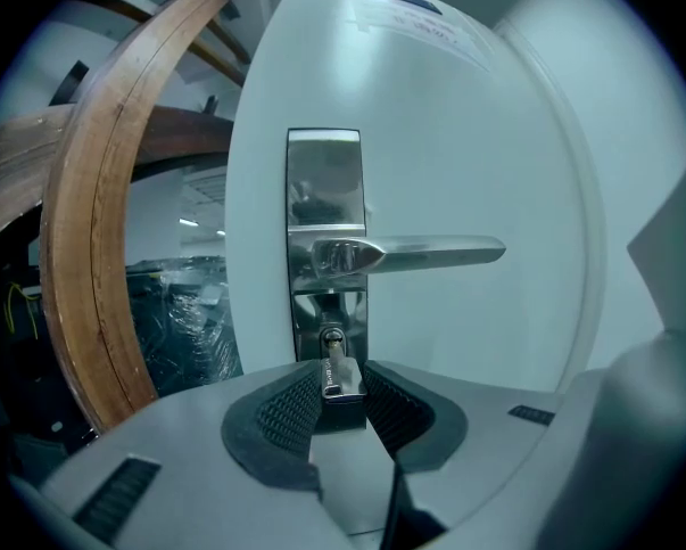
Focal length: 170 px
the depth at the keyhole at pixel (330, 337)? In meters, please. The estimated depth of the keyhole at pixel (330, 337) from the camera is 0.140 meters.
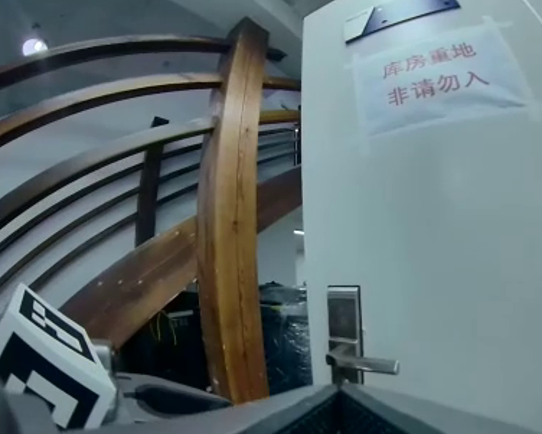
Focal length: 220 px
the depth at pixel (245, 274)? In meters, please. The estimated depth of pixel (245, 274) from the camera is 0.695 meters.
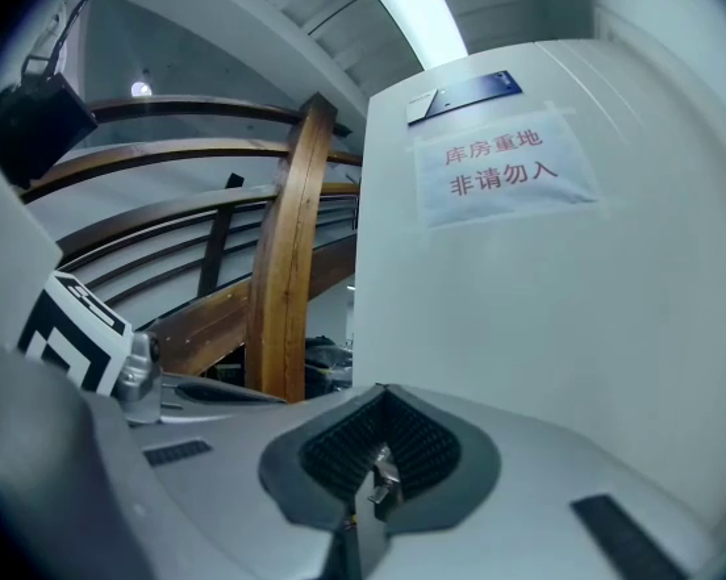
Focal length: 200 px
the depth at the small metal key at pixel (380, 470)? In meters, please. The estimated depth of the small metal key at pixel (380, 470) from the camera is 0.247 meters.
